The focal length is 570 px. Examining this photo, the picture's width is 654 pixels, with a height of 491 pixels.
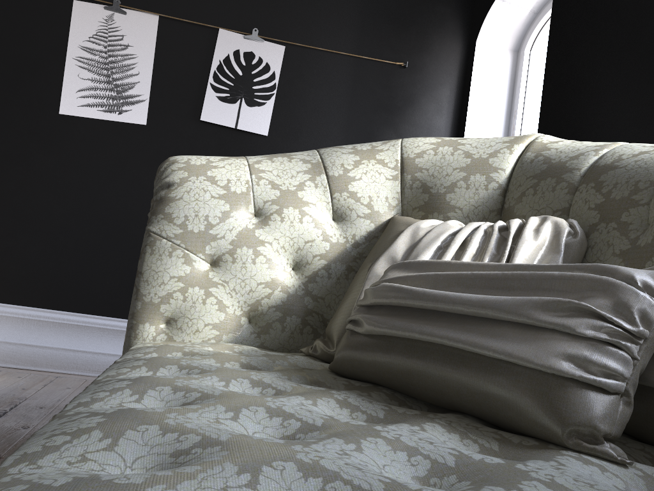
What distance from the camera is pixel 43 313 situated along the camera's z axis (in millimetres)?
3078

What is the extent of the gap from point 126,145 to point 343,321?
2.45 m

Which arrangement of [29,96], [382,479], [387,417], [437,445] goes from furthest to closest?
[29,96], [387,417], [437,445], [382,479]

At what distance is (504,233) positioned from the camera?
3.98 ft

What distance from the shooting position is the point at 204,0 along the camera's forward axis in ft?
11.0

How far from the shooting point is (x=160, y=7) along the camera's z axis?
3.31m

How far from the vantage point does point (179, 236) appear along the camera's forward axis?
1448 millimetres

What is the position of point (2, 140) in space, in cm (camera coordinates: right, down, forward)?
(-176, -63, 308)

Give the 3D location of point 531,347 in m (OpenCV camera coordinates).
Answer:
(0.24, 0.11, 0.67)

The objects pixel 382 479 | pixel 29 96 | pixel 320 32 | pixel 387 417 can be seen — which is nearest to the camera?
pixel 382 479

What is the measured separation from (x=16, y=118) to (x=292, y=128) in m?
1.53

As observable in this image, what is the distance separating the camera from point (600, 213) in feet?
3.90

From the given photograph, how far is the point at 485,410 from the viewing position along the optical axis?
2.33 feet

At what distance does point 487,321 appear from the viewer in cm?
75

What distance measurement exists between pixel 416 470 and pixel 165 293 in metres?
1.04

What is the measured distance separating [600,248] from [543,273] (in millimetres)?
481

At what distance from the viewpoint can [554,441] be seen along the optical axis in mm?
628

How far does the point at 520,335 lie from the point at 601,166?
0.76 m

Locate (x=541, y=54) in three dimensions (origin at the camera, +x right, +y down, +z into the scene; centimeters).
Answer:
(133, -125, 351)

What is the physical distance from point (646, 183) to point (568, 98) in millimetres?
1637

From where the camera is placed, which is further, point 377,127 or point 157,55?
point 377,127

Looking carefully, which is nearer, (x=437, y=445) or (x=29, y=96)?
(x=437, y=445)

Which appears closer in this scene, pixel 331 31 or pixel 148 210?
pixel 148 210
